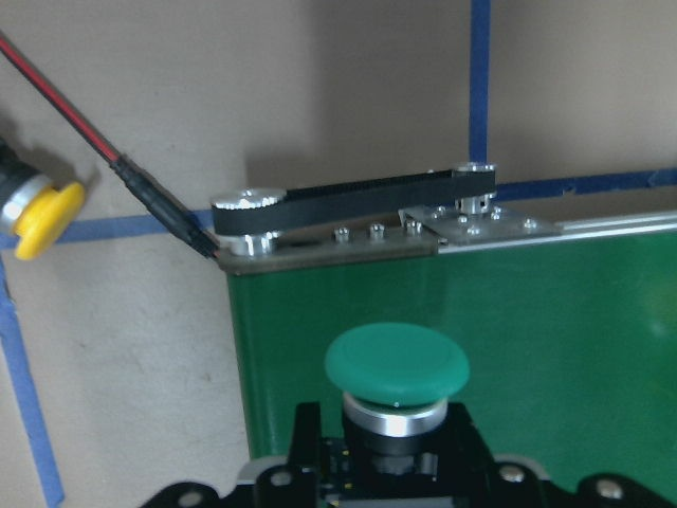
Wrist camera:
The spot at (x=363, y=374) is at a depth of 14 cm.
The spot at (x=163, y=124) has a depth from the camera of 22 cm.
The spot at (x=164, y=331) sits 25 cm from the camera.
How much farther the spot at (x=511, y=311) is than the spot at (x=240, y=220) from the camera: 3 cm.
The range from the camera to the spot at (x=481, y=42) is 24 cm.
